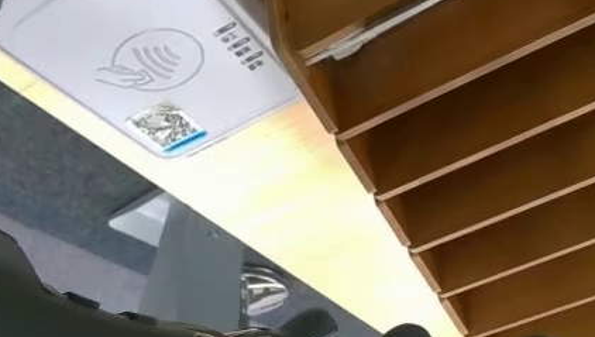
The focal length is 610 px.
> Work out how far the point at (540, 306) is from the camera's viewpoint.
8.5 in
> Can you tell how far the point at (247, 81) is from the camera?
9.3 in
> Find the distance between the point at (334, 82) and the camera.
7.8 in
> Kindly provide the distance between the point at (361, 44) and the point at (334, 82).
0.6 in
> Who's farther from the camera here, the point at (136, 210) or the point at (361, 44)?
the point at (136, 210)
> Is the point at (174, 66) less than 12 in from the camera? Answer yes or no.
yes
